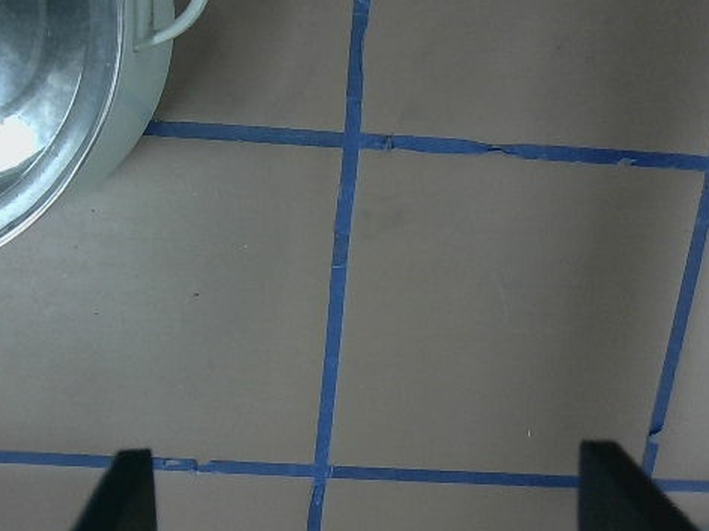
**Question:** How far ahead of the fingertips is the pot at (3, 26), measured along the gripper's pointing direction? Reply in plain English.
**Answer:** Roughly 22.4 cm.

**Question:** Should the arm shift up or down, in the image from its camera, to be aimed at the pot at (3, 26)? Reply in plain English.
**Answer:** In the picture, up.

**Question:** Should you shift left or right to be lined up with the pot at (3, 26)? Reply in plain English.
**Answer:** It's left for the pot at (3, 26).

